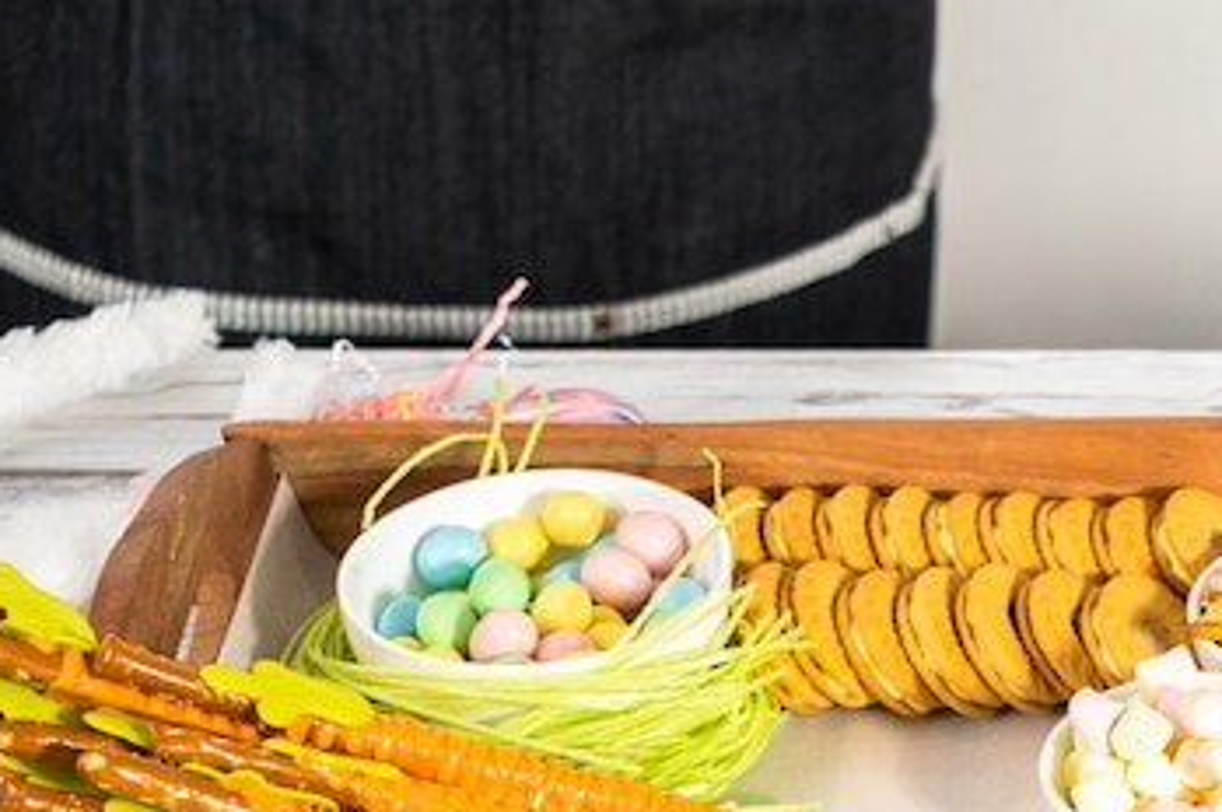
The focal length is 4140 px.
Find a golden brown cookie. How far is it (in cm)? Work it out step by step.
Position in the image: (824, 631)
Edges: (810, 561), (845, 708)
Size in the image = sqrt((845 - 810)^2 + (708 - 561)^2) = 151 px
Actual size: about 4.8 cm
Distance = focal length * actual size / size in the image = 4140 * 4.8 / 151 = 131.6 cm
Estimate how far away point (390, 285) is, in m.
1.699
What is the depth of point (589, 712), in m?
1.280
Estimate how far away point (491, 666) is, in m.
1.276
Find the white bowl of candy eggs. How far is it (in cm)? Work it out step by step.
Position in the image: (533, 575)
Edges: (337, 596), (730, 558)
Size in the image = sqrt((730 - 337)^2 + (596 - 558)^2) = 395 px
Actual size: about 12.6 cm
Distance = focal length * actual size / size in the image = 4140 * 12.6 / 395 = 132.1 cm
